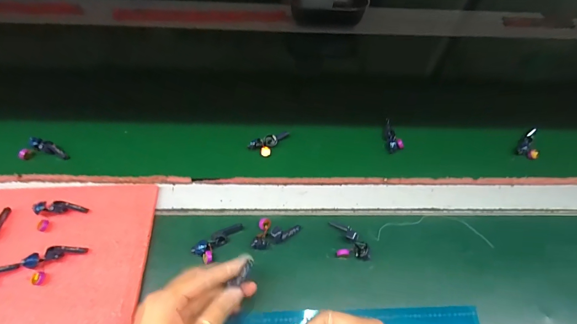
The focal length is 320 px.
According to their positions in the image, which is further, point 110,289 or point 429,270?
point 429,270

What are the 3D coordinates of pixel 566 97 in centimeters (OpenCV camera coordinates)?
(79.4, -18.4, 90.8)

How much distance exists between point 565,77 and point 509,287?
90.4 cm

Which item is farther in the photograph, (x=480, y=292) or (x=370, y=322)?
(x=480, y=292)

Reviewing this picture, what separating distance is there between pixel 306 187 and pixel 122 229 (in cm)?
20.3

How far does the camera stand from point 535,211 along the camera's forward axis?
1.229ft

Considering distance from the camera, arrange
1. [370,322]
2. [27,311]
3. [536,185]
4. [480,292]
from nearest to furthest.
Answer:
[370,322] < [27,311] < [480,292] < [536,185]

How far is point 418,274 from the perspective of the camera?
32.9 centimetres

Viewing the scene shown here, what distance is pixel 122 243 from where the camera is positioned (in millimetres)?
318

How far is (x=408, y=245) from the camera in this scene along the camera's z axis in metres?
0.34

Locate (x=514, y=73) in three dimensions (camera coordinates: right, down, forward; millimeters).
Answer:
(747, -295, 1050)

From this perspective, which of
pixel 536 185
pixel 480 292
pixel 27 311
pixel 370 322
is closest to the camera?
pixel 370 322

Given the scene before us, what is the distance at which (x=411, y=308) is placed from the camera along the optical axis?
0.31 m

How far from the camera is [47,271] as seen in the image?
300 millimetres

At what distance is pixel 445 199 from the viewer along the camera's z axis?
1.236ft

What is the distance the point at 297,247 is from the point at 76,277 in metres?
0.21

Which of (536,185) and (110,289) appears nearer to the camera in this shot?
(110,289)

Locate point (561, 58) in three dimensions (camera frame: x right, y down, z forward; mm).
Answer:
(793, -302, 921)

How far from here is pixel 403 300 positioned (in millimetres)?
311

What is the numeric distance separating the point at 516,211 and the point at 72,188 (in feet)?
1.67

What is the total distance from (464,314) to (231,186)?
270 millimetres

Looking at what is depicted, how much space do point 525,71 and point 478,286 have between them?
990mm

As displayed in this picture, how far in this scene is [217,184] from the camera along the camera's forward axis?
0.37 m
